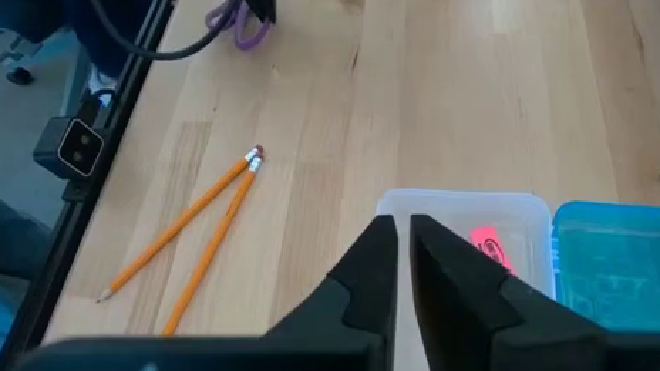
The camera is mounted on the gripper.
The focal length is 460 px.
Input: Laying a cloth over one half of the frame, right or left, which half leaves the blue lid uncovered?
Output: Left.
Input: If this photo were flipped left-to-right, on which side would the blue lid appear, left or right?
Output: Left.
